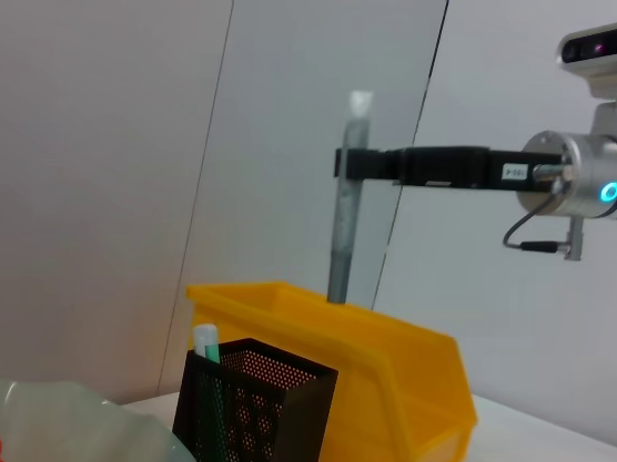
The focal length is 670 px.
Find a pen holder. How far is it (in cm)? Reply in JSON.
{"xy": [253, 409], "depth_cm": 38.8}
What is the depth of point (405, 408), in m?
0.575
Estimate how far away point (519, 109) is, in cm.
84.8
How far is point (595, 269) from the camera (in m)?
0.806
